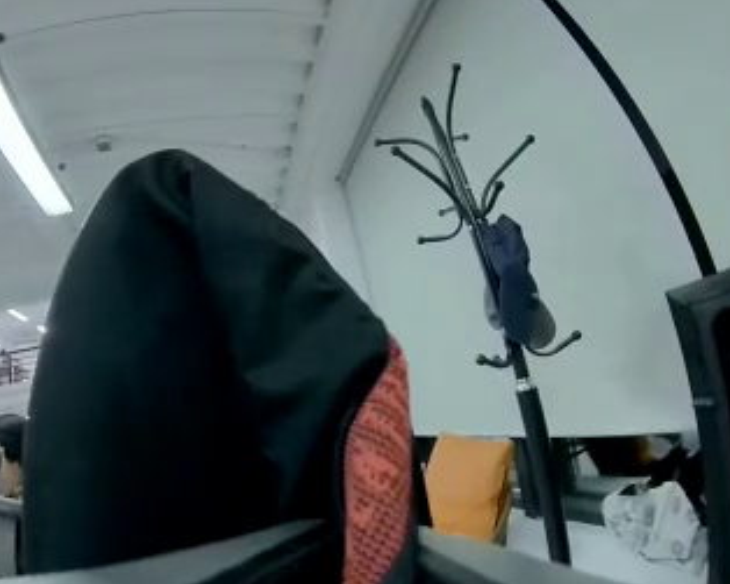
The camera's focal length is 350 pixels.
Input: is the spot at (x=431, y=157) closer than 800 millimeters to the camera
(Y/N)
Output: N.
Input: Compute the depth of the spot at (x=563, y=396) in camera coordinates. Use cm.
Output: ~100.1 centimeters.
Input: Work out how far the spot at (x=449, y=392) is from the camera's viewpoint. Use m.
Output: ~1.591 meters.
